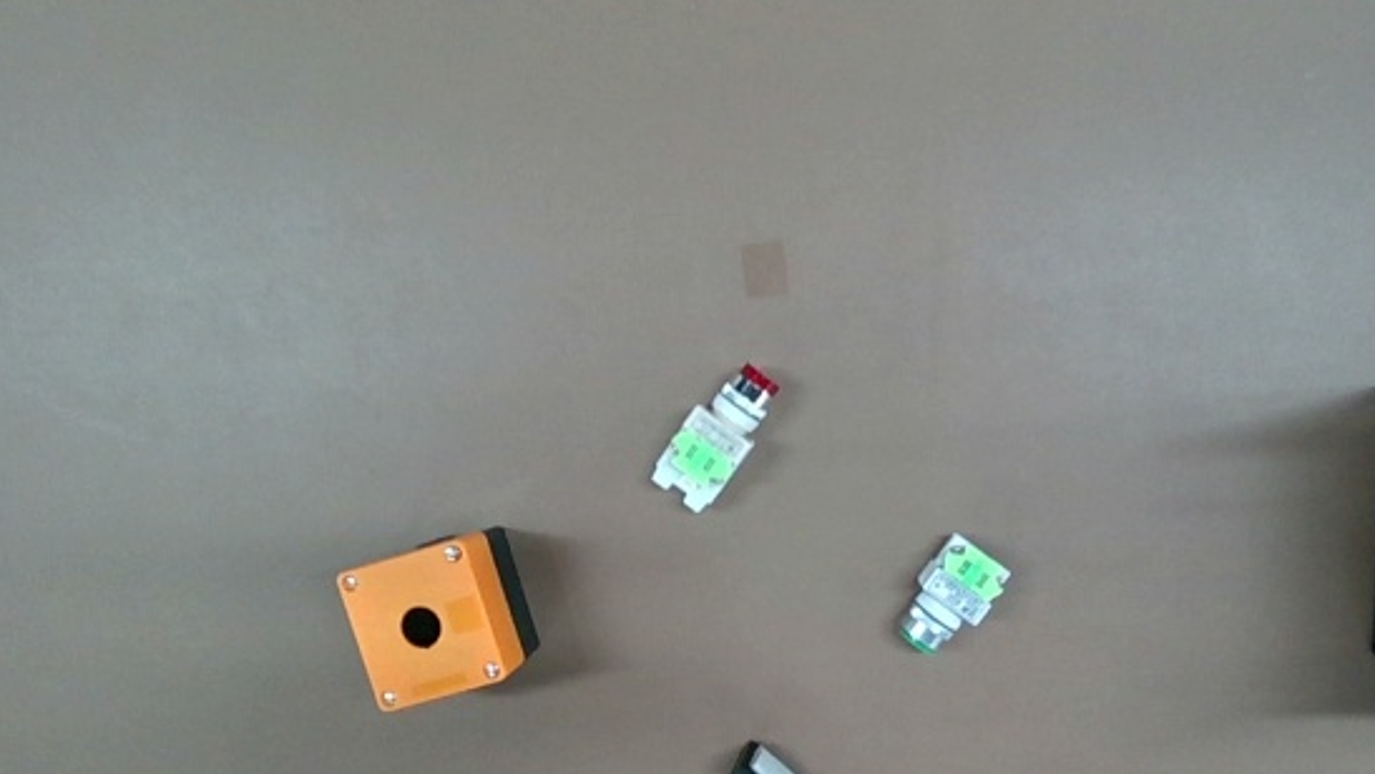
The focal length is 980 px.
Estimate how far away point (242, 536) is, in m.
0.56
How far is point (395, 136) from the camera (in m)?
0.54
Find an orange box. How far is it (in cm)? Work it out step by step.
Pixel: (438, 614)
Endpoints: (357, 644), (524, 595)
Size in the image = sqrt((524 - 357)**2 + (644 - 595)**2) = 174 px
Actual size ~ 8.8 cm
Depth = focal length * actual size / size in the image = 980 * 8.8 / 174 = 49.6 cm
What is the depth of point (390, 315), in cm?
54.6
